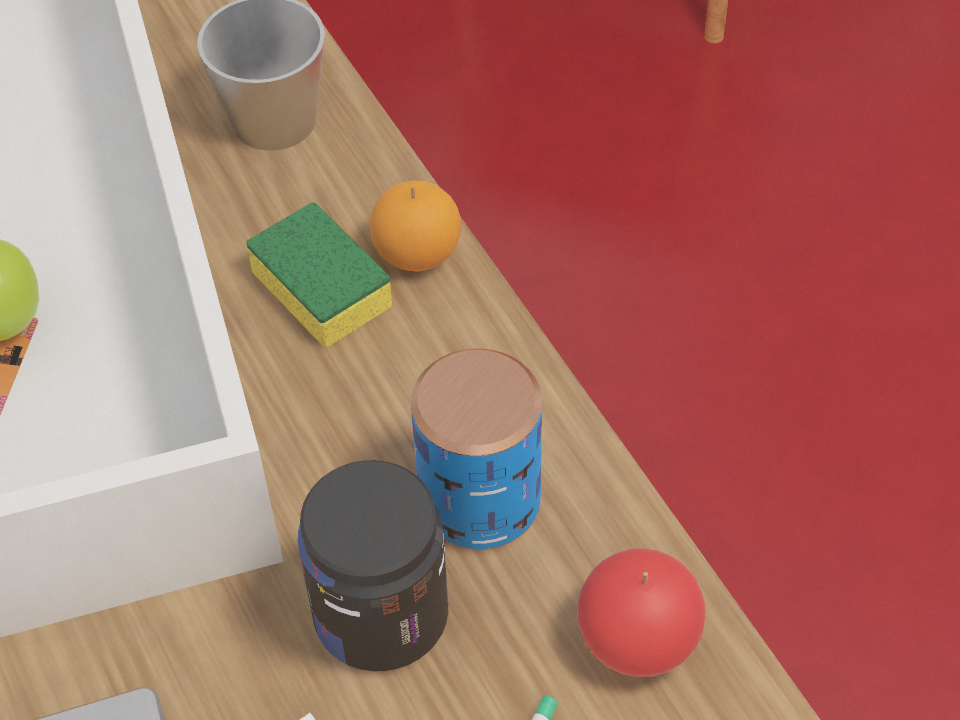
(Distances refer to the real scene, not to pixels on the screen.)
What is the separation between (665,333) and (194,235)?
48.01 inches

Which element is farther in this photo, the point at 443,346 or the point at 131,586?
the point at 443,346

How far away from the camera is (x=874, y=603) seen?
6.403 ft

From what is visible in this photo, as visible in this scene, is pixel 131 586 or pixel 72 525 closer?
pixel 72 525

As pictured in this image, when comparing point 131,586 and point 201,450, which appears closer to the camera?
point 201,450

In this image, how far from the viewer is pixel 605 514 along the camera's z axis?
105.4cm

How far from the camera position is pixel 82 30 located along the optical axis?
131.7 cm

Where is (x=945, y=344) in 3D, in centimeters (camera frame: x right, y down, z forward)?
(58.2, -1.9, 216.7)

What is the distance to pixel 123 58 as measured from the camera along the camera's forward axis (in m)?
1.298

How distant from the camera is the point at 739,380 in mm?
2140

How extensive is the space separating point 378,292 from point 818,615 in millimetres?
985

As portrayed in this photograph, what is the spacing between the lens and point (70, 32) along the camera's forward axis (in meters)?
1.316

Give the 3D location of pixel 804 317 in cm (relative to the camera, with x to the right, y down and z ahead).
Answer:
(41.1, -5.4, 219.7)

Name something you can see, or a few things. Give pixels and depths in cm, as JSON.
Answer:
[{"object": "can", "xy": [479, 445], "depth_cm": 95.4}, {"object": "jar", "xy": [374, 565], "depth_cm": 90.9}]

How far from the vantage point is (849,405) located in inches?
83.25

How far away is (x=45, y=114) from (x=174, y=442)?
31.6cm

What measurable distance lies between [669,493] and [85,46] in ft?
3.232

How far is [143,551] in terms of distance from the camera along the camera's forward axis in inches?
38.85
